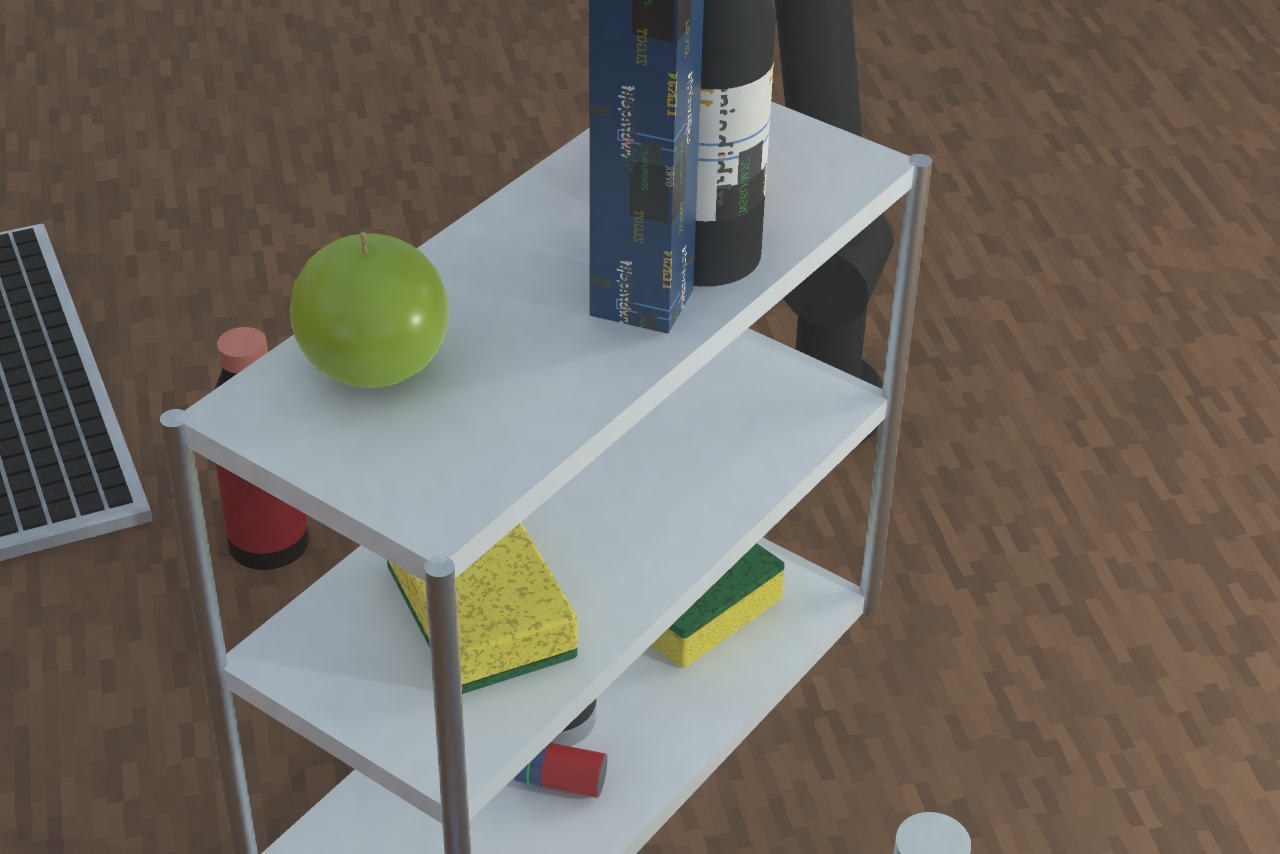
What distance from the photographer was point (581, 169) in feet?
3.826

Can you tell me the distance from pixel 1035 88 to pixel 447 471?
105.9 centimetres

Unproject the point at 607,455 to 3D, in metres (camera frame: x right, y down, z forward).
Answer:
(-0.019, 0.016, 1.239)

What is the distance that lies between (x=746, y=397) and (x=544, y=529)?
0.164 m

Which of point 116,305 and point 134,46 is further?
point 134,46

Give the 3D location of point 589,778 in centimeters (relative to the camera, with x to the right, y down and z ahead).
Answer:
(-2.9, 20.2, 124.2)

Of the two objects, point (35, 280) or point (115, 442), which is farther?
point (35, 280)

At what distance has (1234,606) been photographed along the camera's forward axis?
1406 mm

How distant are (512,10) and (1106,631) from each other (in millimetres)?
889

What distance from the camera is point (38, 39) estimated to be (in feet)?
6.334

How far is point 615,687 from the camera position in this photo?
4.347 ft

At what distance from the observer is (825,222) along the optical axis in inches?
44.54

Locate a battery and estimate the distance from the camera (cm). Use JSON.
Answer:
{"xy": [566, 770], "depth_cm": 124.5}

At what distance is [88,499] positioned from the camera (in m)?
1.444

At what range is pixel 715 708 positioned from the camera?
1.313 m

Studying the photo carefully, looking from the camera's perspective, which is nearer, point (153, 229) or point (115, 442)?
point (115, 442)

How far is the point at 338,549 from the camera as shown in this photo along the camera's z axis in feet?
4.710

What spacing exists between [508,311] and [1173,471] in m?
0.625
